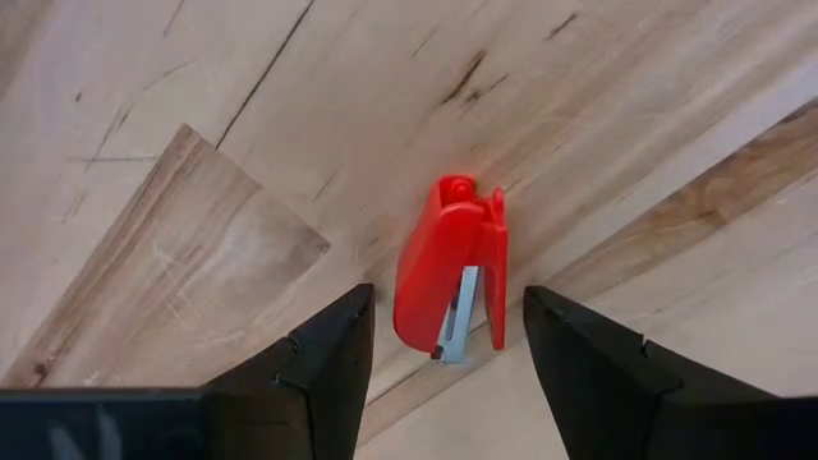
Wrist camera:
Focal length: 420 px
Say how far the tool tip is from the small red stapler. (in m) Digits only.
0.027

